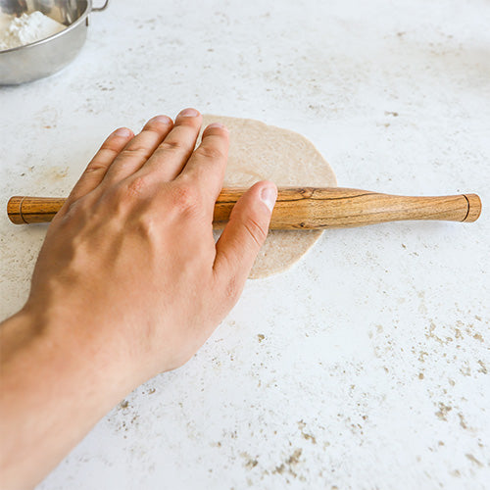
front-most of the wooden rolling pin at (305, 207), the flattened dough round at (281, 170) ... the wooden rolling pin
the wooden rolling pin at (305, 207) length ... 31.6 cm
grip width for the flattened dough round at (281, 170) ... 11.2 cm
